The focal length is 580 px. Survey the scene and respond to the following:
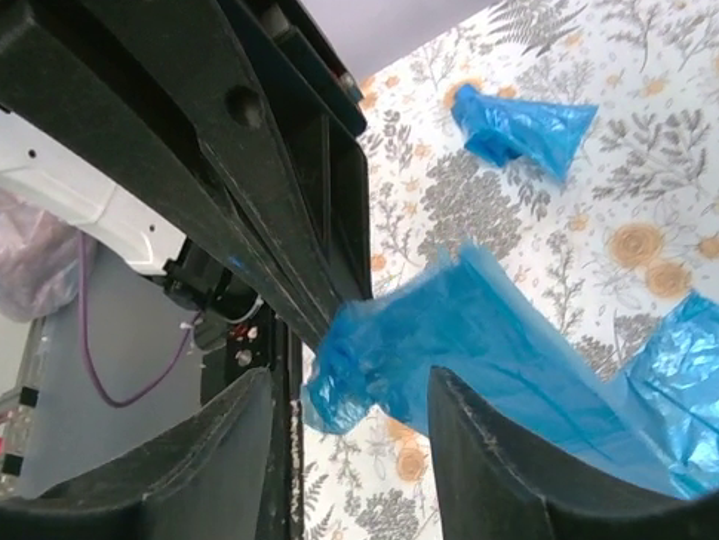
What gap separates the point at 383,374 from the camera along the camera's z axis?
16.0 centimetres

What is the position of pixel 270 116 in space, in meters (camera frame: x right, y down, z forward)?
(-0.021, -0.036, 0.141)

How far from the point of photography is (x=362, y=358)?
15.7 centimetres

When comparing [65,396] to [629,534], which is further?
[65,396]

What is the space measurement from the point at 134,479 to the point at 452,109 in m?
0.615

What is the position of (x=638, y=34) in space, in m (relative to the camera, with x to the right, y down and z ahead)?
(0.262, -0.220, 0.558)

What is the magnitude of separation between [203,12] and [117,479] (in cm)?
9.5

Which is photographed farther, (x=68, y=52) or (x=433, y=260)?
(x=433, y=260)

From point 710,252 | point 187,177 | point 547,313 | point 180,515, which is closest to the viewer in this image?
point 180,515

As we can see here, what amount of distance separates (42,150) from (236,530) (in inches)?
17.78

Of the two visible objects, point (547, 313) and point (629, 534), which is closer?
point (629, 534)

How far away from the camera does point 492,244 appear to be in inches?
21.44

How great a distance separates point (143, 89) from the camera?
0.136 meters

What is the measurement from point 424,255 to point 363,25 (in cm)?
36.2

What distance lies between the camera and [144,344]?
790 millimetres

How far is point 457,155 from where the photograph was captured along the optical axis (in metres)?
0.621

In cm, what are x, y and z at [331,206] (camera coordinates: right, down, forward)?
(-0.9, -2.0, 18.7)

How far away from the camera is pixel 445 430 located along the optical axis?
0.124m

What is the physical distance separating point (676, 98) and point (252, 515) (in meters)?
0.523

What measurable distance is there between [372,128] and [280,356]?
0.983 ft

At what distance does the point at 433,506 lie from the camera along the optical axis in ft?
1.495

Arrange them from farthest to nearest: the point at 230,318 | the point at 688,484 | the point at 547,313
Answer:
the point at 230,318, the point at 547,313, the point at 688,484

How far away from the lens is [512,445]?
9.2 centimetres
